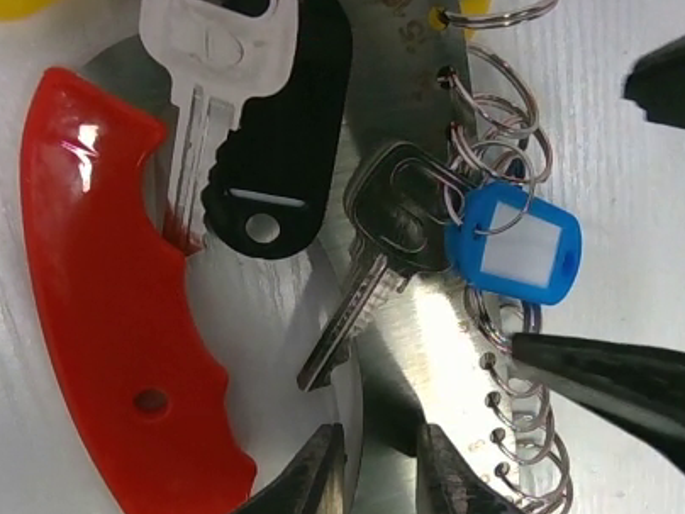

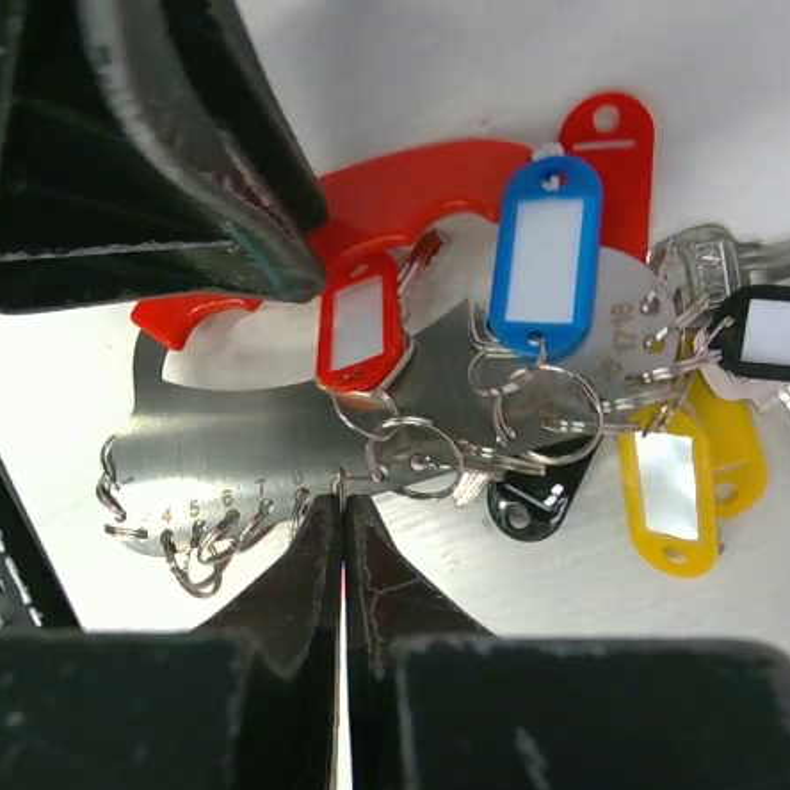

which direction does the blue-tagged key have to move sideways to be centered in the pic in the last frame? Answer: Left
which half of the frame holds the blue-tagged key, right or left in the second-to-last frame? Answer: Right
